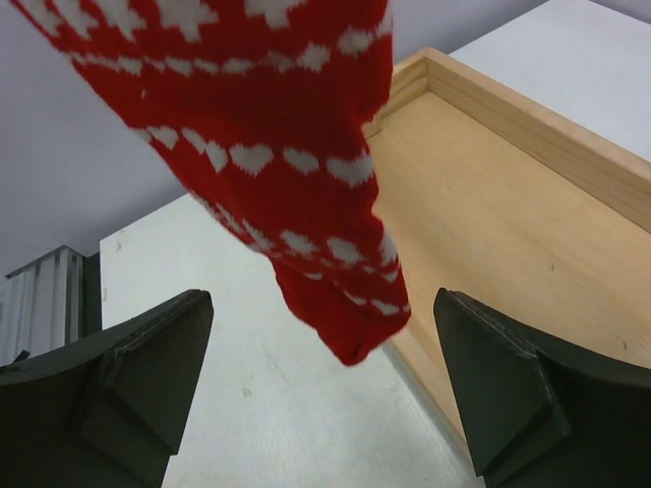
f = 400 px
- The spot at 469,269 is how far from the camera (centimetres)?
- Roughly 34.3 centimeters from the viewpoint.
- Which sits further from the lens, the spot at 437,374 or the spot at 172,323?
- The farther one is the spot at 437,374.
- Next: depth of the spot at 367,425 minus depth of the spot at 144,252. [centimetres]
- About -18.3 centimeters.
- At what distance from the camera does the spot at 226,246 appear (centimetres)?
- It's roughly 44.9 centimeters from the lens.
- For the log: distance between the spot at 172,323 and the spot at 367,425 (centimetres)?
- Roughly 23.3 centimeters.
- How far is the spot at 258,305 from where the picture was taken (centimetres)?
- Around 39.1 centimeters.
